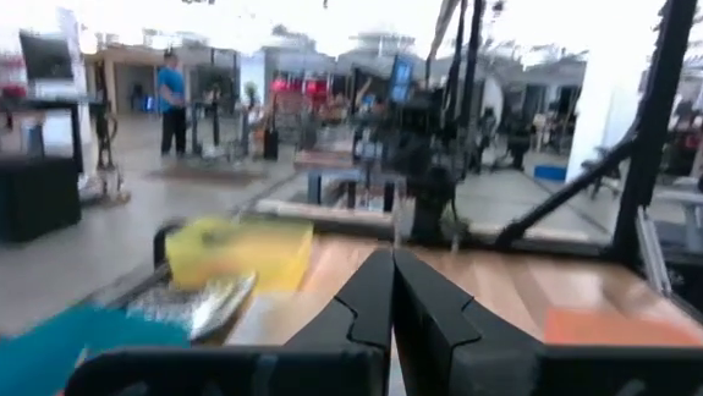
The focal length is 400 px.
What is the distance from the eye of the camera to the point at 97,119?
4.119 m

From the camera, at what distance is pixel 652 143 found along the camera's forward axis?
25.35 inches

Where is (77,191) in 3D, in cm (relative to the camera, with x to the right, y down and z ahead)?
(-224.2, -5.5, 327.2)

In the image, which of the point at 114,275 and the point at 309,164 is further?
the point at 114,275

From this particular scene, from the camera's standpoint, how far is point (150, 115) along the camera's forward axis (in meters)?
5.323

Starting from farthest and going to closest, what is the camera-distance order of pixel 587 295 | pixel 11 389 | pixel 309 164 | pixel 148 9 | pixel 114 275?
pixel 148 9, pixel 114 275, pixel 309 164, pixel 587 295, pixel 11 389

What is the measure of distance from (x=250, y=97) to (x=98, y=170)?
1.993m

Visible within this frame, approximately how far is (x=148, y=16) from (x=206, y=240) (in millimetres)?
5306

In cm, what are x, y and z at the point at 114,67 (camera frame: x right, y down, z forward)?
(-296.5, -162.9, 499.5)

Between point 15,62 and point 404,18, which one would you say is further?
point 404,18

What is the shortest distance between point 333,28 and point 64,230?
11.748ft

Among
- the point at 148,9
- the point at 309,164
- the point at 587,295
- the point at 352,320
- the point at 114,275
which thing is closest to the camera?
the point at 352,320

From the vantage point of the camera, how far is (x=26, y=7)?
4.009 m

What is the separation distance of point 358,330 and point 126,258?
3.077 metres

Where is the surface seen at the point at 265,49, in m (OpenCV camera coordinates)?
(-1.082, -1.884, 5.049)

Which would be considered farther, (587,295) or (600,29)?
(600,29)

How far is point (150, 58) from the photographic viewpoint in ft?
16.435

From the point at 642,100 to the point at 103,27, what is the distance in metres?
5.725

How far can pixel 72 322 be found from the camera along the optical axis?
359 millimetres

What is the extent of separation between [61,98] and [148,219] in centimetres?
144.7

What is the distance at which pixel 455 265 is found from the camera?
0.667m

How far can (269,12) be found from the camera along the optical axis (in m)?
4.894

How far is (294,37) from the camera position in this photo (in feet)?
16.307
